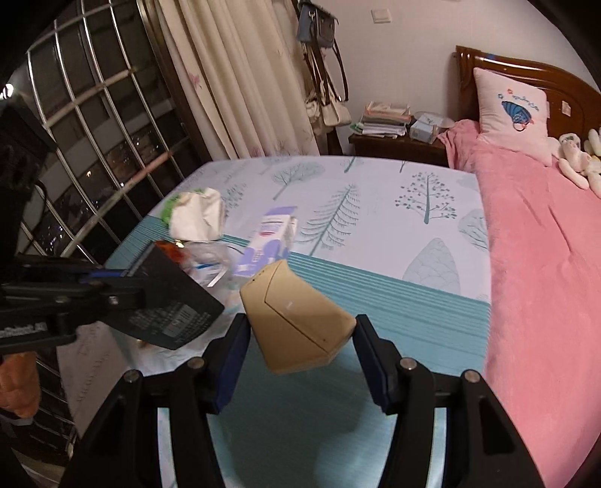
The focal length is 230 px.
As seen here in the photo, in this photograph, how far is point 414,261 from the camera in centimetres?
21.1

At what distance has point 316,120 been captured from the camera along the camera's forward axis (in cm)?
87.0

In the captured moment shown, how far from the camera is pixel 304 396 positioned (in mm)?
154

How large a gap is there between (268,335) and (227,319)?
131mm

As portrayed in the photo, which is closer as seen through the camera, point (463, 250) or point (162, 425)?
point (162, 425)

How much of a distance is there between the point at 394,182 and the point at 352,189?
6.6cm

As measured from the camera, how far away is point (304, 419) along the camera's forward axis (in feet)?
0.465

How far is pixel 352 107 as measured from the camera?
1.077 m

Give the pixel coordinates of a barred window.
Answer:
(94,124)

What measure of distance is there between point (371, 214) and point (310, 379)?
0.658ft

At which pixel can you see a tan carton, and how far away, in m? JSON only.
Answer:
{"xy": [297, 319], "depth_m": 0.107}

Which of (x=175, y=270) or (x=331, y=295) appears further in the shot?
(x=331, y=295)

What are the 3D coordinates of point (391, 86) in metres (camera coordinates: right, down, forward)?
(0.471, -0.906, 0.887)

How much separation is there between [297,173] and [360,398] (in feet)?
1.180

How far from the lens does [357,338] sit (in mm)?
105

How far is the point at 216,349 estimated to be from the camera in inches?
3.37

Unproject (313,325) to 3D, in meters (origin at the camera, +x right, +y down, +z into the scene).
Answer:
(0.006, 0.031, 0.105)

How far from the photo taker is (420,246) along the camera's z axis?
220mm

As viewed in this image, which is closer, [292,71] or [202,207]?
[202,207]
